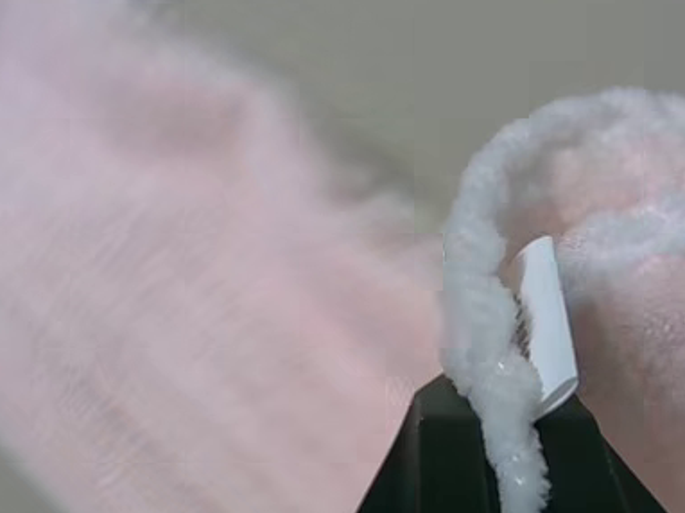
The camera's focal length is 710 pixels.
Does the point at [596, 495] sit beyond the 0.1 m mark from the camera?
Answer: Nope
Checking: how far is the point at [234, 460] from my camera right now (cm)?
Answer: 12.8 cm
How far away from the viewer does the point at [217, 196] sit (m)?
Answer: 0.161 m
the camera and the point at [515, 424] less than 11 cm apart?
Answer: Yep
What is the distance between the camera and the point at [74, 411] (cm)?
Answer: 15.1 cm
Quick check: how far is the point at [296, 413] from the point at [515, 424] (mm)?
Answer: 65 mm
